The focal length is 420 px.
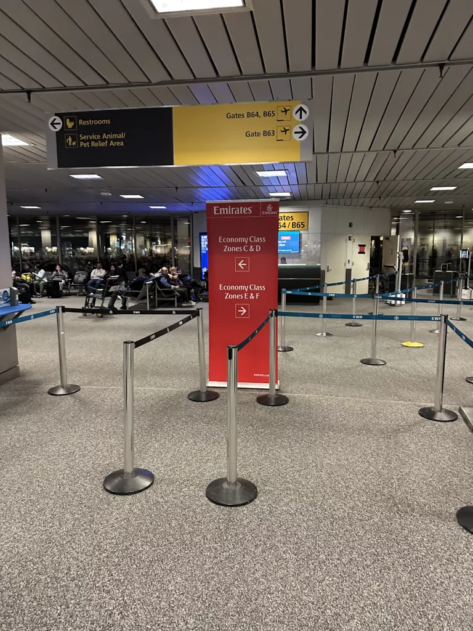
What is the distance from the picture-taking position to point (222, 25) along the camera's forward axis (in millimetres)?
3312

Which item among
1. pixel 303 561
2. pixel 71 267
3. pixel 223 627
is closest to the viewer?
pixel 223 627

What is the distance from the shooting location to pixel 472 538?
96.8 inches

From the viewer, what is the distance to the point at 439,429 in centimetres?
392

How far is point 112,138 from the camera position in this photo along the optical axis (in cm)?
454

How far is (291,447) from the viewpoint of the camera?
358 cm

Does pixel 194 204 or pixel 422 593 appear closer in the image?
pixel 422 593

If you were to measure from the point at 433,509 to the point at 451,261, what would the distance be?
18.1 m

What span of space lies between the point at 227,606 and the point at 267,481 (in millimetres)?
1131

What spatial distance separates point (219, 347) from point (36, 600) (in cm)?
321

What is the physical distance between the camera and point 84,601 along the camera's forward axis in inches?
78.8

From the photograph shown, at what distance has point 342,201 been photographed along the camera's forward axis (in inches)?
561

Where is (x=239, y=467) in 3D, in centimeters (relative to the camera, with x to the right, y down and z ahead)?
(2, 119, 327)

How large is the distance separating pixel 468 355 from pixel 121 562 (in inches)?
243

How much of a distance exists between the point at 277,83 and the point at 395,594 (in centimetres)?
468

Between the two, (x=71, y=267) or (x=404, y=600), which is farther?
(x=71, y=267)

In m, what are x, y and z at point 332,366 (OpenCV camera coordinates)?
(1.39, 0.74, 6.04)

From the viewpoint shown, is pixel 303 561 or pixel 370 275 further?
pixel 370 275

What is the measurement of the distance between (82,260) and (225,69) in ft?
55.4

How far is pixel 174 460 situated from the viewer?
3352 millimetres

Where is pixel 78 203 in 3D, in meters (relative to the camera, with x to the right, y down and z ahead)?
(-6.06, -4.29, 16.02)

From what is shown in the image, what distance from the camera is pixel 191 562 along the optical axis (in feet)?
7.39

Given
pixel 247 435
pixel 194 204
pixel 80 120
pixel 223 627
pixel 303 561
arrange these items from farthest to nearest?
1. pixel 194 204
2. pixel 80 120
3. pixel 247 435
4. pixel 303 561
5. pixel 223 627
